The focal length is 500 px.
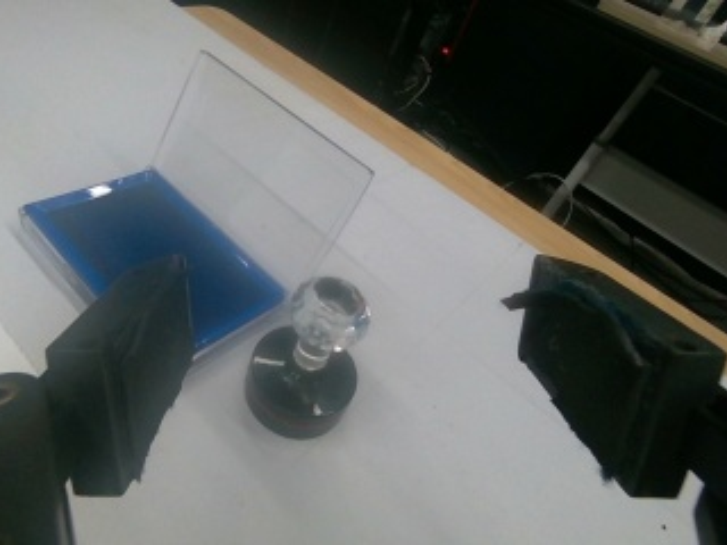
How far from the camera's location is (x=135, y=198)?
0.291m

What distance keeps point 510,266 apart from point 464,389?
138 millimetres

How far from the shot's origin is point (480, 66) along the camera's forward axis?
189.8cm

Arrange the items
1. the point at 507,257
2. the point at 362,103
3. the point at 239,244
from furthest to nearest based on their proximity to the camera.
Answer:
the point at 362,103, the point at 507,257, the point at 239,244

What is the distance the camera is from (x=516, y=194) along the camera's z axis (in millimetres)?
1856

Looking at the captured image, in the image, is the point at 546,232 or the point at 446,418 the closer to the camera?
the point at 446,418

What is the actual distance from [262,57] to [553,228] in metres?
0.373

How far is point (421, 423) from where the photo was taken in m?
0.265

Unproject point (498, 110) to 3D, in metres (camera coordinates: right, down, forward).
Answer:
(0.494, -0.601, 1.874)

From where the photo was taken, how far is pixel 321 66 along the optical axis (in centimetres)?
152.2

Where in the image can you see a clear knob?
(330, 309)

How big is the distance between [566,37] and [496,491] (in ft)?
5.587

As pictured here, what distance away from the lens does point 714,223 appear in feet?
4.978

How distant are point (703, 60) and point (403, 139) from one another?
78.5 centimetres

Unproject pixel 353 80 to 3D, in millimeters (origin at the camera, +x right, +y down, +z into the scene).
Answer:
(-36, -617, 1589)

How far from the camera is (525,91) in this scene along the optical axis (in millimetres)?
1767

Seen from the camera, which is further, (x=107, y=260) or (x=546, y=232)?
(x=546, y=232)

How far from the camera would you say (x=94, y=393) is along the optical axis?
62mm
